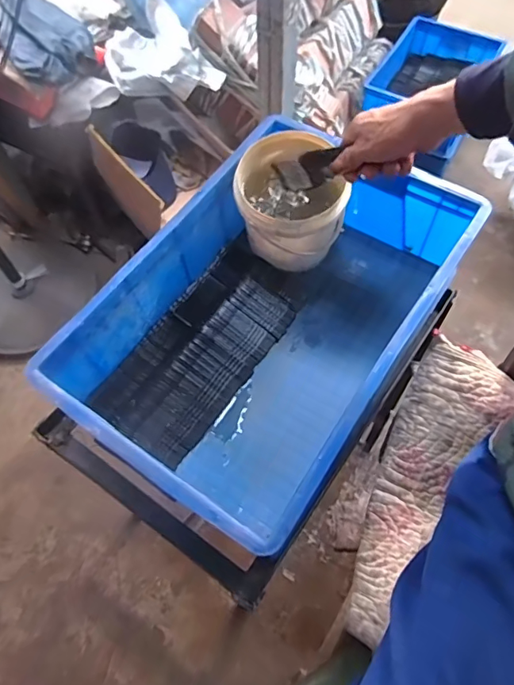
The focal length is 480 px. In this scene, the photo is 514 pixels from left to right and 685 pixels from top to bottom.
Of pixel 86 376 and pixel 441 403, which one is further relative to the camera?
pixel 86 376

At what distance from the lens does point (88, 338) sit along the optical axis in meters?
0.595

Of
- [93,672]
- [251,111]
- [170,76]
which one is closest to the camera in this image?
[93,672]

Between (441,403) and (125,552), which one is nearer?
(441,403)

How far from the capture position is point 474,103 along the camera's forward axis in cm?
43.5

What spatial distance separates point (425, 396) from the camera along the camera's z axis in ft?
1.813

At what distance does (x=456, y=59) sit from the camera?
1.899 meters

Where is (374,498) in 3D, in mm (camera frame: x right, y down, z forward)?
(137, 181, 551)

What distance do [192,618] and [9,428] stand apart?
74.0cm

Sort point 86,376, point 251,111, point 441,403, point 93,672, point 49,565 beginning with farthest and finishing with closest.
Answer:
point 251,111
point 49,565
point 93,672
point 86,376
point 441,403

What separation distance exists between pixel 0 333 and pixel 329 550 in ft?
3.805

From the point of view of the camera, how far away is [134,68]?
4.611 ft

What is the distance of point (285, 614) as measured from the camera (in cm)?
112.0

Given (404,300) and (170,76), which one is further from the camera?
(170,76)

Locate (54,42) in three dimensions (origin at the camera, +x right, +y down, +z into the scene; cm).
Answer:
(-52.8, -78.3, 123.9)

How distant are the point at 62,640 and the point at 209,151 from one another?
1.430m

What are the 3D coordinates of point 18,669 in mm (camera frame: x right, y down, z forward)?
(-560, 769, 1117)

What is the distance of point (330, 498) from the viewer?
1251 mm

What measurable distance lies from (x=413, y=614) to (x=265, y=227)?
48.3 centimetres

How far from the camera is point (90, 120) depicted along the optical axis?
1356mm

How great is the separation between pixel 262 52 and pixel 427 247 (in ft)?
2.763

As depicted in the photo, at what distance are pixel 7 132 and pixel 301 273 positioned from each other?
132.4cm

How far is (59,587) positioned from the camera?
117.3cm
